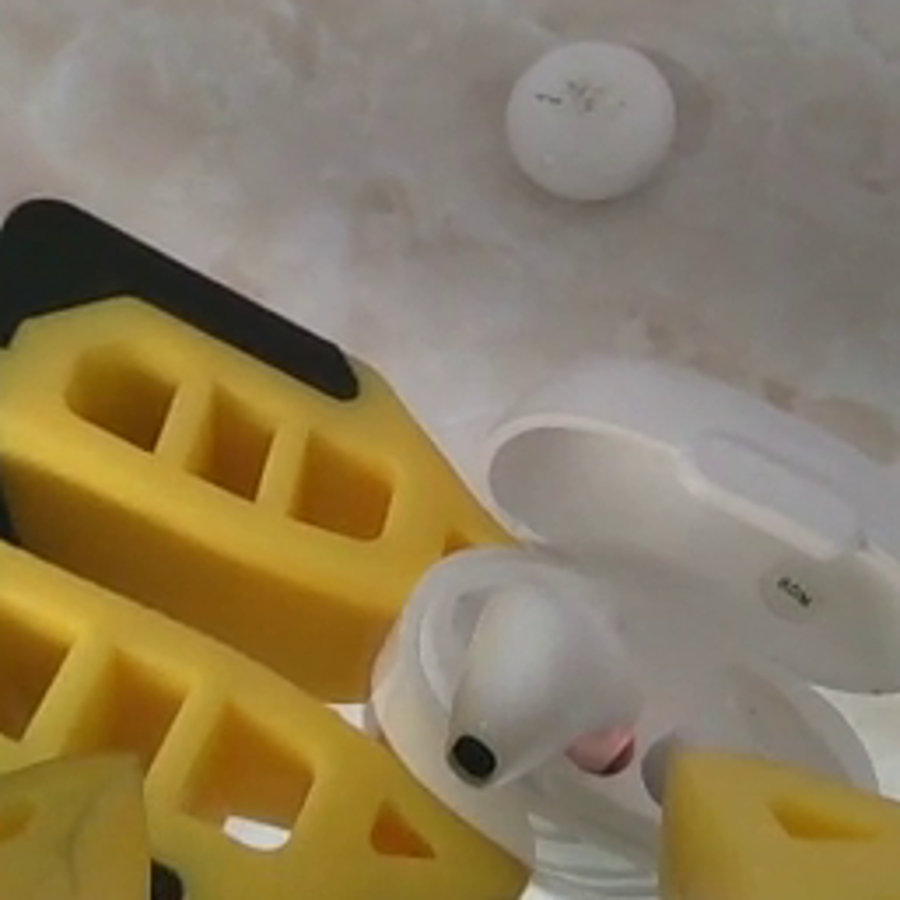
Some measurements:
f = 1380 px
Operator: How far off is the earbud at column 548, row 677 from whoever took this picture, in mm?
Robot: ~111 mm
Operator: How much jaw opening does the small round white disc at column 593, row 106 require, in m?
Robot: ~0.048 m
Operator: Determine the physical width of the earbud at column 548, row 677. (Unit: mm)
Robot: ~15 mm
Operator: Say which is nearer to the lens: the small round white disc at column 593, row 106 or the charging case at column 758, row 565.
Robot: the charging case
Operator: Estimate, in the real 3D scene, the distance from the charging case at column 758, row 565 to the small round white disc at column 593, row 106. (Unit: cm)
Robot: ~29.6 cm
